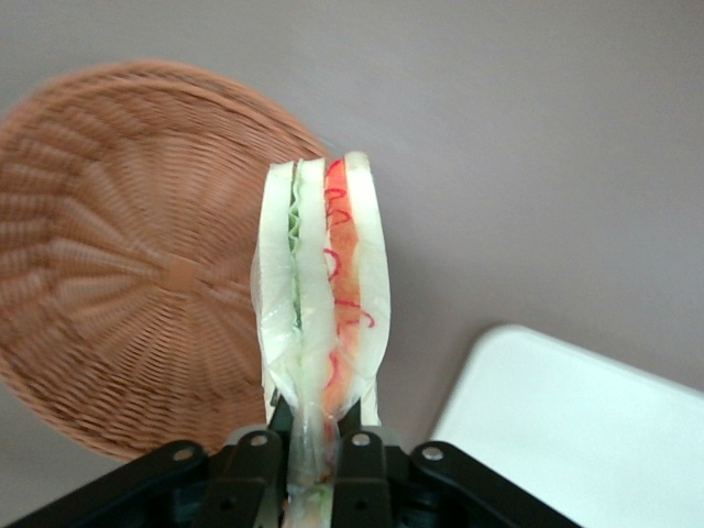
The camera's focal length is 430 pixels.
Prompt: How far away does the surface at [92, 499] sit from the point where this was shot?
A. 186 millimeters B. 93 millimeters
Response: B. 93 millimeters

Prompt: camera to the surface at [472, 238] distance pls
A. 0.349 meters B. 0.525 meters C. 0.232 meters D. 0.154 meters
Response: A. 0.349 meters

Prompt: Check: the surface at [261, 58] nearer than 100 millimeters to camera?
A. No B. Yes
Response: A. No

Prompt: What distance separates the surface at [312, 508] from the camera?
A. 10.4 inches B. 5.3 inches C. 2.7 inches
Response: B. 5.3 inches

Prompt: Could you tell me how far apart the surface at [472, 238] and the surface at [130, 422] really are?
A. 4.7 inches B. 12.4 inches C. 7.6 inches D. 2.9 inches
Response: B. 12.4 inches

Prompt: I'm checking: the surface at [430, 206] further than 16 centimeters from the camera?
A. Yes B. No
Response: A. Yes

